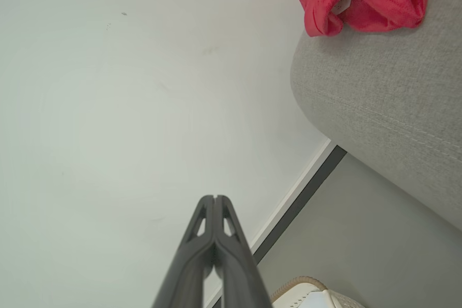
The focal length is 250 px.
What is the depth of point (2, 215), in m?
0.60
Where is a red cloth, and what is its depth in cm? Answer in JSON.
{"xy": [387, 7], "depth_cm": 19.1}
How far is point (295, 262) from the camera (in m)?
0.69
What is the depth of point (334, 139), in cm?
36.9
